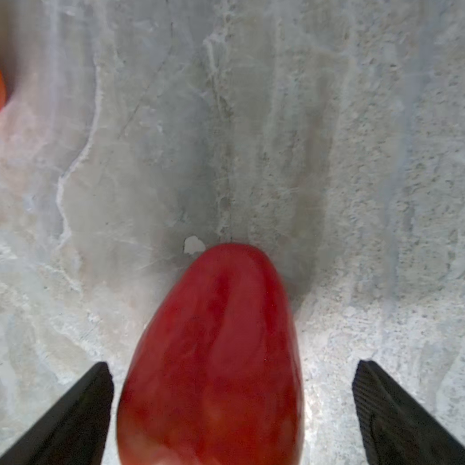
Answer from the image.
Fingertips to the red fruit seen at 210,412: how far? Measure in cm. Estimated at 1.8 centimetres.
